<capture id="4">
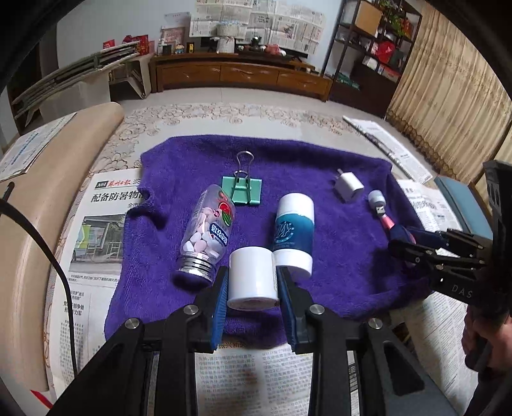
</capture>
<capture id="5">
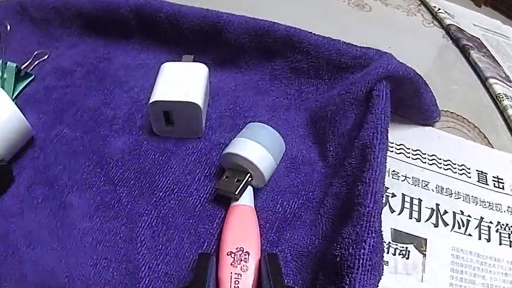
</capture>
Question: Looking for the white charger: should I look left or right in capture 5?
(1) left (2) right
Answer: (1)

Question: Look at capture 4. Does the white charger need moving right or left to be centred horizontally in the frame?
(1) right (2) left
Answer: (2)

